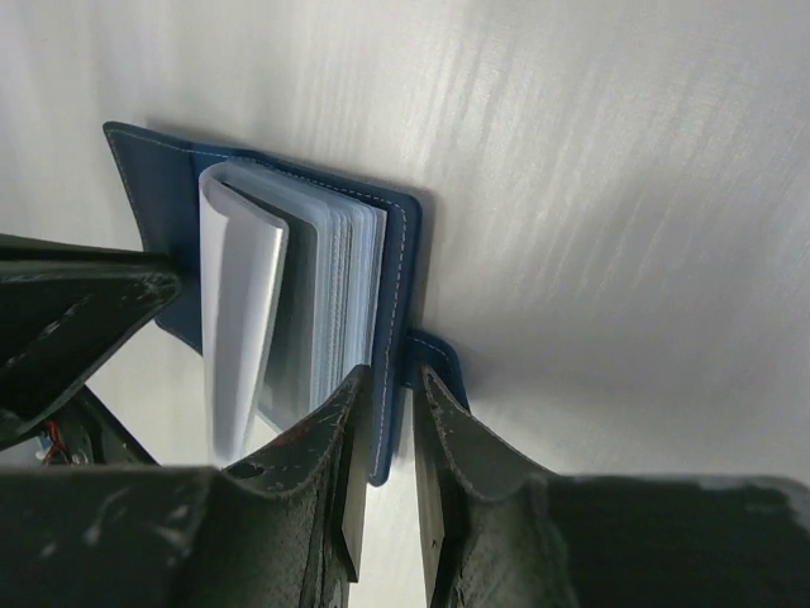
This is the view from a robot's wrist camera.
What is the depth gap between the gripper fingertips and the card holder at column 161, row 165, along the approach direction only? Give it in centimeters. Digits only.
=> 9.2
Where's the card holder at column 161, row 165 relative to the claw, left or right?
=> left
